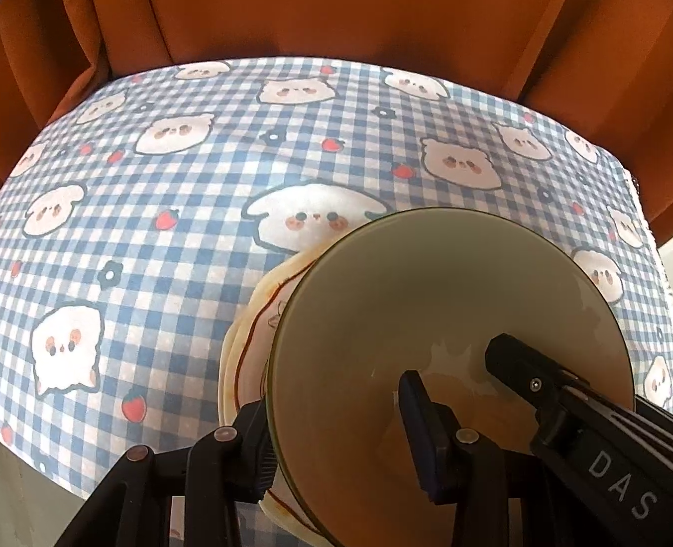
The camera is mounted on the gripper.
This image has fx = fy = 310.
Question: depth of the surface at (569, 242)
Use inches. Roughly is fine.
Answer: 11

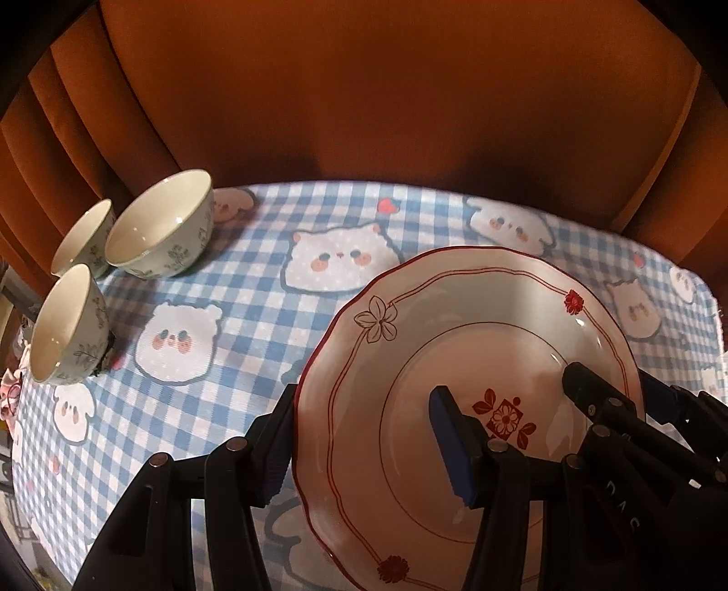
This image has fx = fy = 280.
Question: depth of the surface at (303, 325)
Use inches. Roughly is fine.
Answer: 8

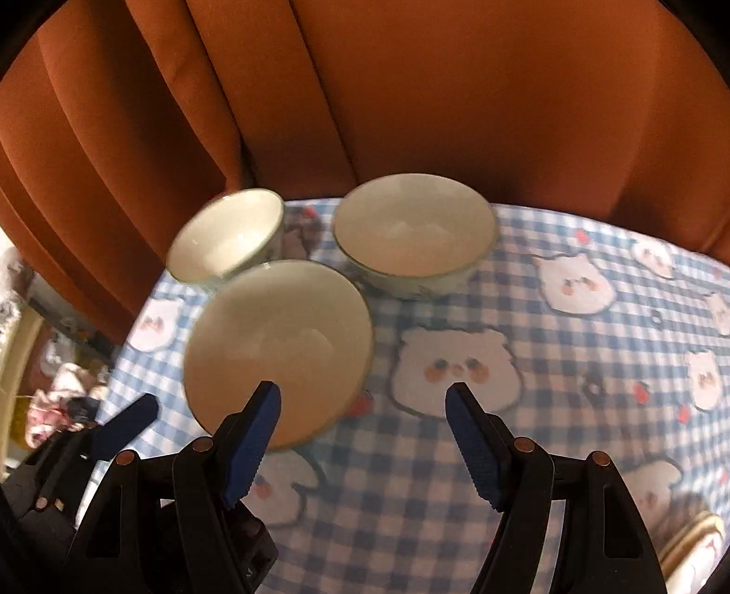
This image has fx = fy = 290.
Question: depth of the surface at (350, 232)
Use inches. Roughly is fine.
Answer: 9

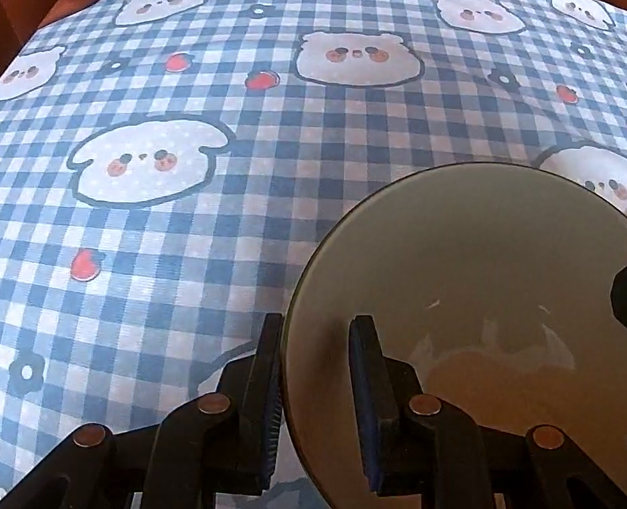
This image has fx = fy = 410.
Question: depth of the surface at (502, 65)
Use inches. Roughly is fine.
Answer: 12

